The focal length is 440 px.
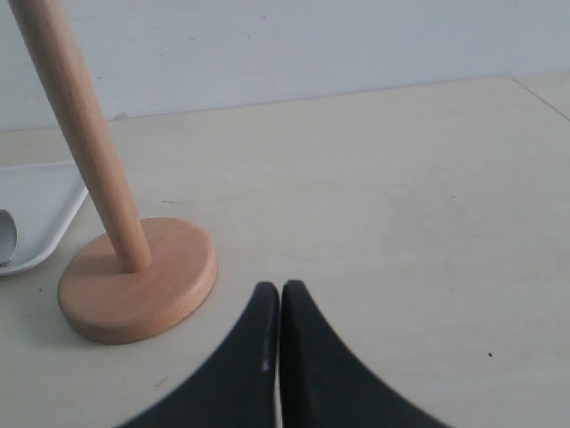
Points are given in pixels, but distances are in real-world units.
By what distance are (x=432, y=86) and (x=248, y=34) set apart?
0.282m

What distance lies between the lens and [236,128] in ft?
2.002

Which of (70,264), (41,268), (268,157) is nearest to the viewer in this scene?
(70,264)

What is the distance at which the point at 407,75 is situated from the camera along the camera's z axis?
0.653 meters

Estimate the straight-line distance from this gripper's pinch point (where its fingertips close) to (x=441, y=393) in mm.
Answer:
203

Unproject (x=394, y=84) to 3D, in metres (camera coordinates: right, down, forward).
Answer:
(0.167, -0.168, 0.661)

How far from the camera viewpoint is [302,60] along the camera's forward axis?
63.3cm

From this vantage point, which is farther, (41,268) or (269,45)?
(269,45)

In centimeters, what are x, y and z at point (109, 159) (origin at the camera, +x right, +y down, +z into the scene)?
(-11.7, -2.5, 29.6)

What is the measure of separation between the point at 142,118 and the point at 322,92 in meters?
0.278

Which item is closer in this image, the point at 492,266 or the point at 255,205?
the point at 492,266

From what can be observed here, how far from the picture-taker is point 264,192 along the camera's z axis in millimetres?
476

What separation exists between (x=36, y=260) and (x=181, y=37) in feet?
1.168

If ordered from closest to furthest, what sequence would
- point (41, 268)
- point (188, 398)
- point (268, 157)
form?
point (188, 398) < point (41, 268) < point (268, 157)

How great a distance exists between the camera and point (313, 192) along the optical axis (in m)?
0.467

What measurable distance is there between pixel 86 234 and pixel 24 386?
16.7 cm

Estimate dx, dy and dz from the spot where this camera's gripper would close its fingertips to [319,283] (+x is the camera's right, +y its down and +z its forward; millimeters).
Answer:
(30, 39, 239)

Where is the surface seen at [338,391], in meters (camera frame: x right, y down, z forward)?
(0.009, 0.030, 0.069)

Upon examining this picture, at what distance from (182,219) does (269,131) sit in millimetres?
224

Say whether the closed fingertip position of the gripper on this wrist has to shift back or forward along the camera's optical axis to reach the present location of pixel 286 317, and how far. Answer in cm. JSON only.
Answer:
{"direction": "back", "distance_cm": 2.4}

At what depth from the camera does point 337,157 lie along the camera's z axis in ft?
1.707

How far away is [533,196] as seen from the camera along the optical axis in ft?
1.388

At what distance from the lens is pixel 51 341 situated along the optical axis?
1.107 ft

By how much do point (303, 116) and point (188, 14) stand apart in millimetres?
205

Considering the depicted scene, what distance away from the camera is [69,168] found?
1.834ft

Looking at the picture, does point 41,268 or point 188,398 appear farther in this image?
point 41,268

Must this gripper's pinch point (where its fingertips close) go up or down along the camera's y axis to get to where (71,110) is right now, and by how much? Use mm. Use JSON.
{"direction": "up", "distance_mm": 83}
